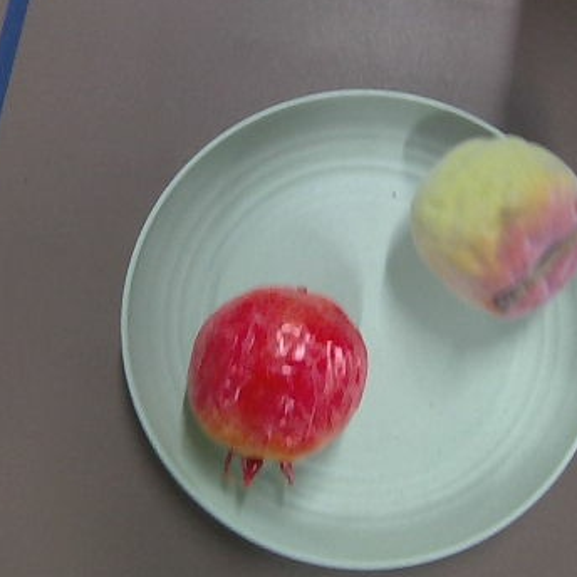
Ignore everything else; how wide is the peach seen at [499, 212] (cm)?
8.1cm
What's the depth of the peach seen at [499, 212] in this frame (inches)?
13.2in
